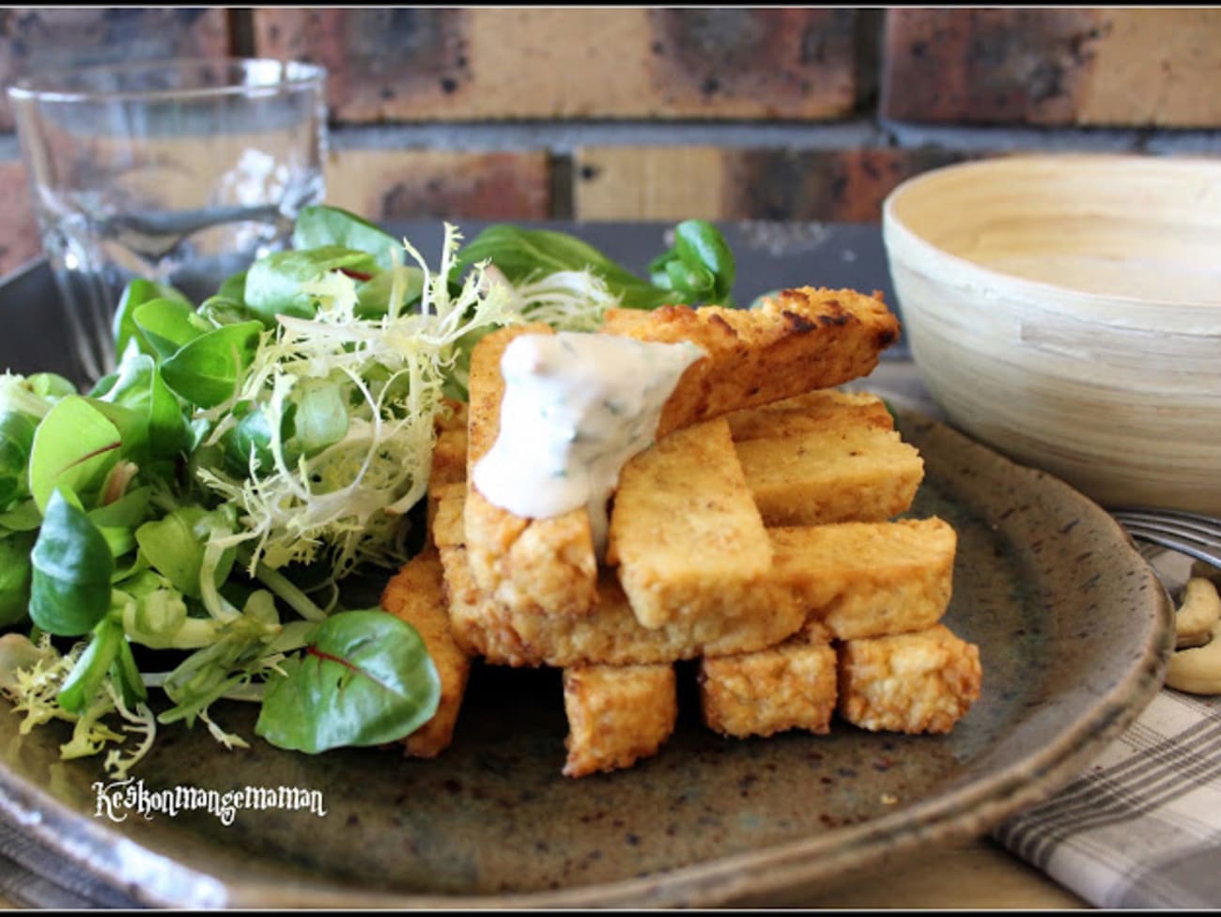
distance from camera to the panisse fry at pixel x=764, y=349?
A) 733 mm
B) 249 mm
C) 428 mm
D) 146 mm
C
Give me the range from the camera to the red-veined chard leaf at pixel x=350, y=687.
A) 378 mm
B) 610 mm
A
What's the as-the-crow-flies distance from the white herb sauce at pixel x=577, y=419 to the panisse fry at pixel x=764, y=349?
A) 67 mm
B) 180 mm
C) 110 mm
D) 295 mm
A
